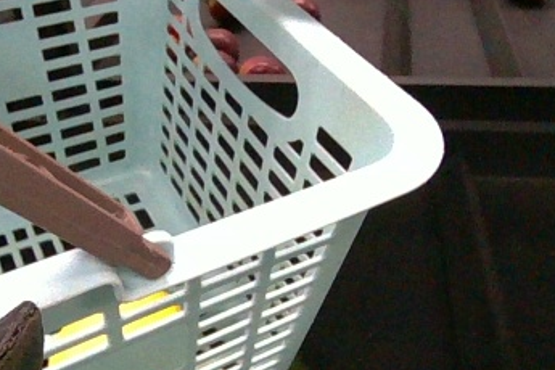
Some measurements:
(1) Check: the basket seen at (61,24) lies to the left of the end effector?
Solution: Yes
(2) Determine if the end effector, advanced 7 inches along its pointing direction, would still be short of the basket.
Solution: Yes
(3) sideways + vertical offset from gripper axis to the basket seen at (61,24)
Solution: 5.2 inches left, then 1.9 inches down
